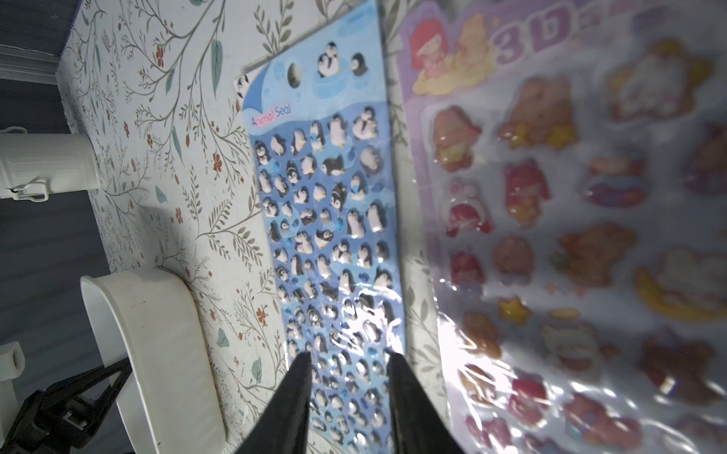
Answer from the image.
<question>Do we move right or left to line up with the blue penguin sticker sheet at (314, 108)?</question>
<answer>The blue penguin sticker sheet? left.</answer>
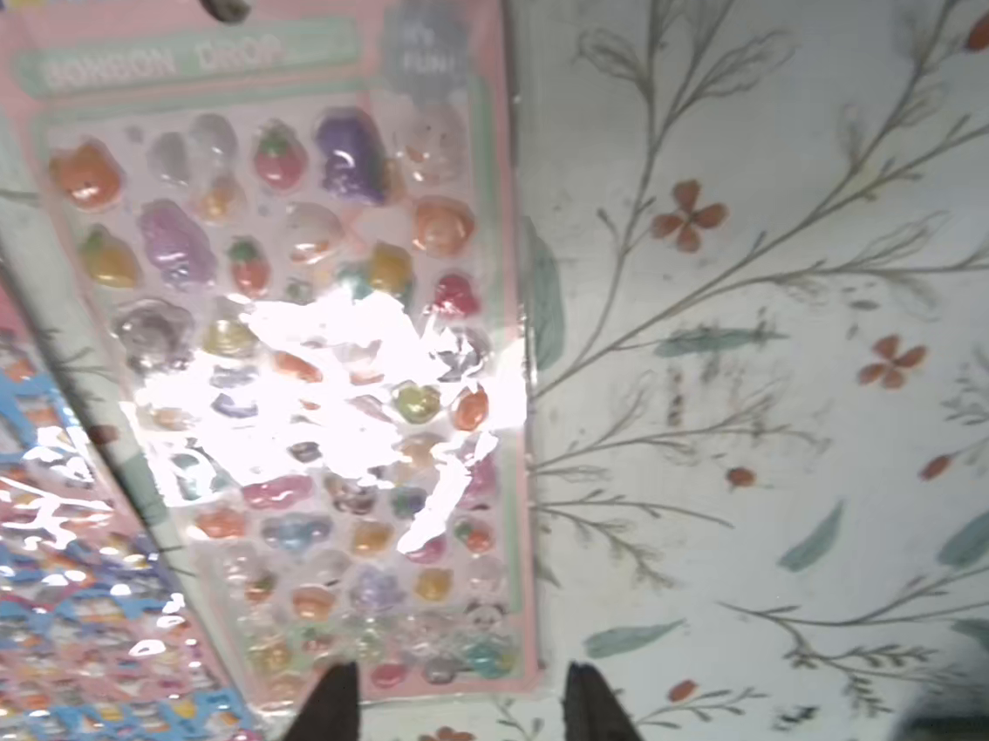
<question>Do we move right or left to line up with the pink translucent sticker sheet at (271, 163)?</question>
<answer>The pink translucent sticker sheet at (271, 163)? left.</answer>
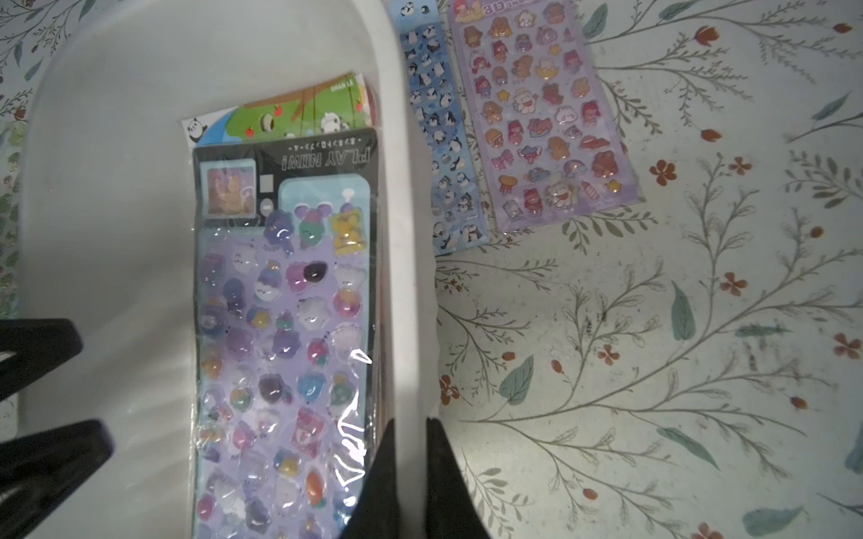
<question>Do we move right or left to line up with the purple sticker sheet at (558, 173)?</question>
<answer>The purple sticker sheet at (558, 173)? right.</answer>
